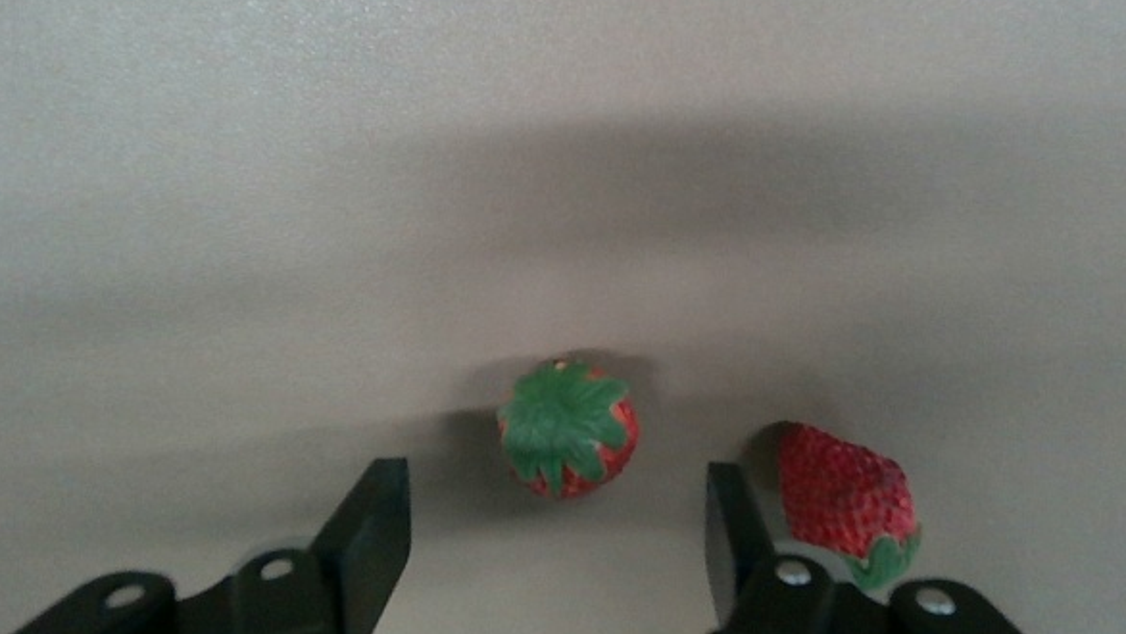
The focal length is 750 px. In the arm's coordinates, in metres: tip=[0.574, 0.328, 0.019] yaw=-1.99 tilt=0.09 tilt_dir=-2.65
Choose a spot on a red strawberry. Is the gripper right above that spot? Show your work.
Red strawberry: pixel (848, 504)
Going straight down, the gripper lands at: (563, 494)
Error right in the image ≈ 0.064 m
Error up in the image ≈ -0.006 m
Image right, in the arm's axes = (cos(yaw), sin(yaw)) = (cos(-1.99), sin(-1.99)) = (-0.407, -0.913)
Image up, in the arm's axes = (-sin(yaw), cos(yaw)) = (0.913, -0.407)
Move = error right × image right + error up × image up = 0.064 × (-0.407, -0.913) + (-0.006) × (0.913, -0.407) = (-0.032, -0.056) m
New position = tip + move = (0.574, 0.328) + (-0.032, -0.056) = (0.542, 0.272) m
Length of the move = √((-0.032)² + (-0.056)²) = 0.064 m
Lined up (within 0.02 m)? 0.064 ≥ 0.02, so no
